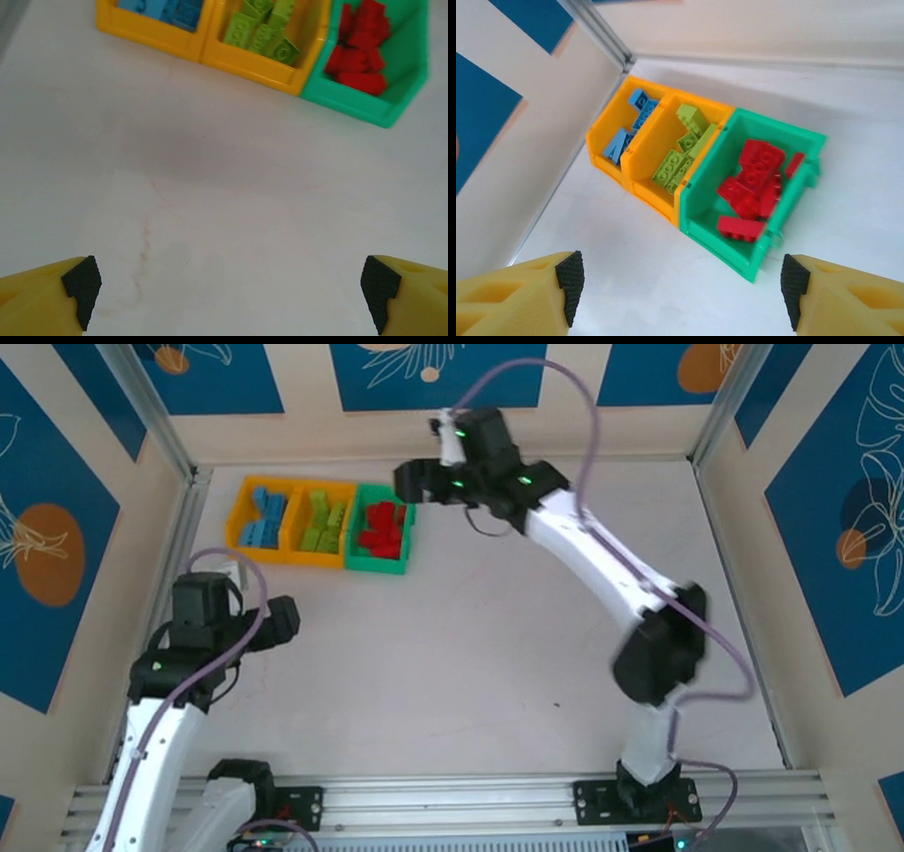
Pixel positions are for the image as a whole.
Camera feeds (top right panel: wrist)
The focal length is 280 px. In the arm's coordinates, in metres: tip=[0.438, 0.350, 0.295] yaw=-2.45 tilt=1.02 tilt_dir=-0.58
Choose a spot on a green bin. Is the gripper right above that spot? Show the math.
Green bin: pixel (721, 242)
Where the gripper would land: (787, 299)
Offset right in the picture ≈ -0.063 m
Offset up in the picture ≈ 0.062 m
Picture right, in the arm's axes = (cos(yaw), sin(yaw)) = (cos(-2.45), sin(-2.45)) = (-0.770, -0.638)
Picture up, in the arm's axes = (-sin(yaw), cos(yaw)) = (0.638, -0.770)
Move = offset right × picture right + offset up × picture up = -0.063 × (-0.770, -0.638) + 0.062 × (0.638, -0.770) = (0.088, -0.008) m
Target = tip + move = (0.438, 0.350) + (0.088, -0.008) = (0.526, 0.342) m
Length of the move = √(0.088² + (-0.008)²) = 0.088 m
Lined up (within 0.02 m)? 0.088 ≥ 0.02, so no
